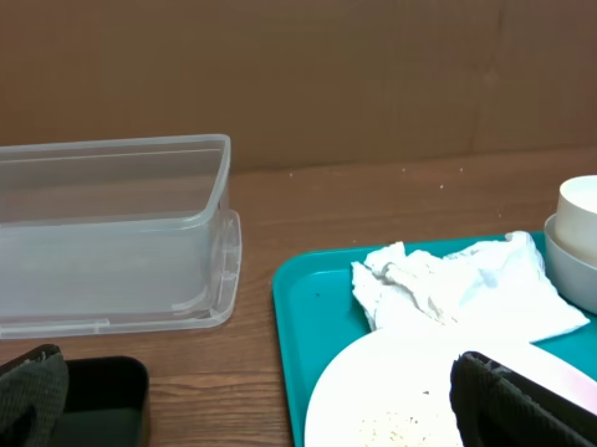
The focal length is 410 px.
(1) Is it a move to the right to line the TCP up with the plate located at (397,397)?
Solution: Yes.
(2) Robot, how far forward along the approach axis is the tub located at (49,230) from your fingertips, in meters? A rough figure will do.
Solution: ~0.19 m.
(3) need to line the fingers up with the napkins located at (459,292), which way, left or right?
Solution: Right.
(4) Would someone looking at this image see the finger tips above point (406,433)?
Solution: Yes.
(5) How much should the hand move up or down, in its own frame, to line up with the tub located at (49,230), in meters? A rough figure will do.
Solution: Down by 0.06 m.
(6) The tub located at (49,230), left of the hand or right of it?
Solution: Left.
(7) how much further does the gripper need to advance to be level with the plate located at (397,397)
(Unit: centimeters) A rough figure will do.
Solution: ~11 cm.
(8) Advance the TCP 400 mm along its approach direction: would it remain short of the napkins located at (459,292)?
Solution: No.
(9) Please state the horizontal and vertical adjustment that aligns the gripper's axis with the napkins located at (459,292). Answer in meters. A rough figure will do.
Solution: Right by 0.15 m and down by 0.11 m.
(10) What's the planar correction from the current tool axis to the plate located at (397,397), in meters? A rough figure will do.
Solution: Right by 0.09 m and down by 0.14 m.
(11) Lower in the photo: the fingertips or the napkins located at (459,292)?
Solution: The fingertips.
